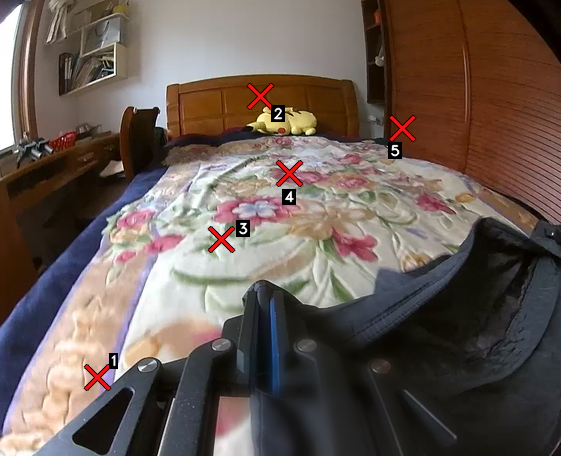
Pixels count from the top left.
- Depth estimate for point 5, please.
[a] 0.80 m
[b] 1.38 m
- [b]
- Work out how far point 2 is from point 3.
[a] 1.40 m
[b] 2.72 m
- [a]
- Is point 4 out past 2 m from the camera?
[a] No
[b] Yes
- [a]
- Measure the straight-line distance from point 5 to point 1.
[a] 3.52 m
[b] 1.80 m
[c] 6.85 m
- [b]
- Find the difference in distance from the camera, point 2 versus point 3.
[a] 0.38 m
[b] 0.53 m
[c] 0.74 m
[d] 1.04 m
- [d]
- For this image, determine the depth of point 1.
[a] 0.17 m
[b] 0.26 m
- [a]
